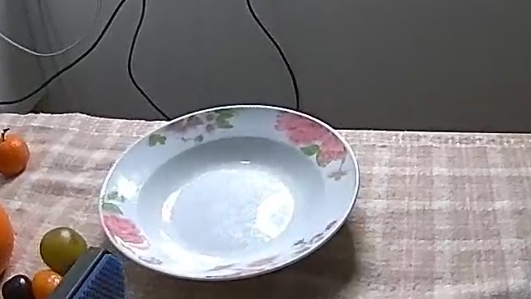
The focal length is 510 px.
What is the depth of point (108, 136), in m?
0.442
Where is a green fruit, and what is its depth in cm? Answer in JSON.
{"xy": [64, 246], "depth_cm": 29.1}
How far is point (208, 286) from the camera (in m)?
0.297
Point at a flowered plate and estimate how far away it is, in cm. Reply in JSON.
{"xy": [223, 193], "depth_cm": 36.2}
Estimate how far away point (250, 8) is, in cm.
67.1
